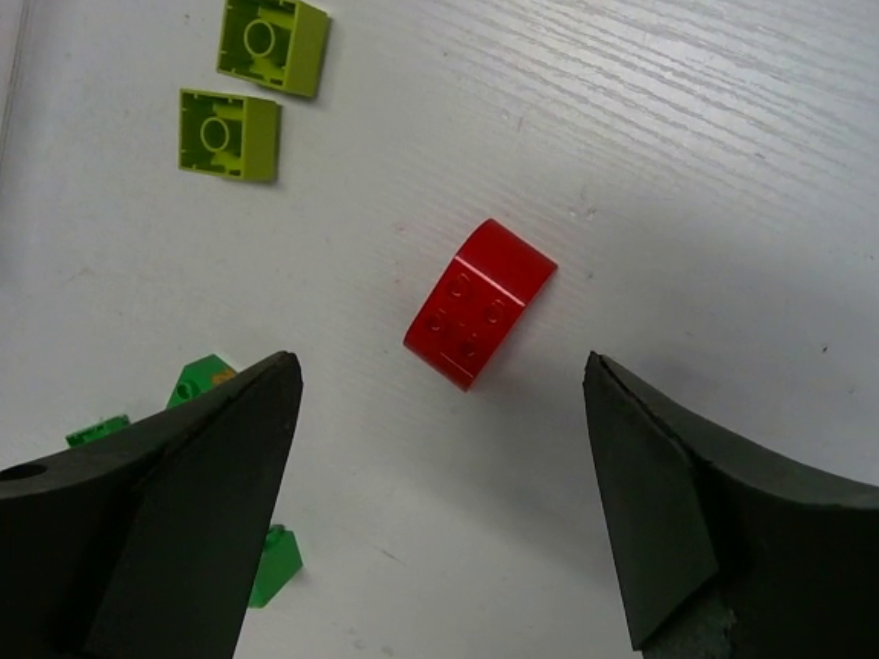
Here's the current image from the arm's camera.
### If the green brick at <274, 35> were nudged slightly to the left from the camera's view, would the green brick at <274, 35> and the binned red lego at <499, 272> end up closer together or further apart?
Further apart

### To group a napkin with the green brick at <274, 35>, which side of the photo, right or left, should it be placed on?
Left

